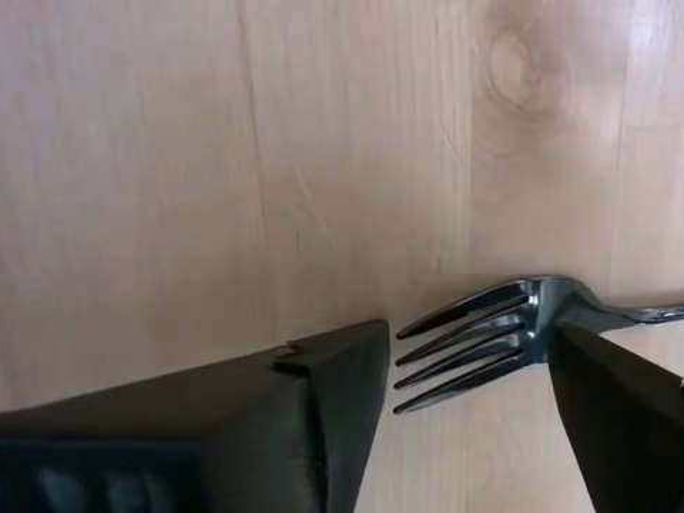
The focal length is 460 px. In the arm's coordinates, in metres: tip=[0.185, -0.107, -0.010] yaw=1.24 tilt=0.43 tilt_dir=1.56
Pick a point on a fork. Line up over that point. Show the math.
Fork: at (522, 328)
Going straight down, the gripper lands at: (434, 327)
Offset right in the image ≈ 0.027 m
Offset up in the image ≈ -0.004 m
Image right, in the arm's axes = (cos(yaw), sin(yaw)) = (cos(1.24), sin(1.24)) = (0.325, 0.946)
Image up, in the arm's axes = (-sin(yaw), cos(yaw)) = (-0.946, 0.325)
Move = offset right × image right + offset up × image up = 0.027 × (0.325, 0.946) + (-0.004) × (-0.946, 0.325) = (0.013, 0.024) m
Target = tip + move = (0.185, -0.107) + (0.013, 0.024) = (0.198, -0.083) m
Length of the move = √(0.013² + 0.024²) = 0.027 m
Lined up before moving (within 0.02 m)? 0.027 ≥ 0.02, so no
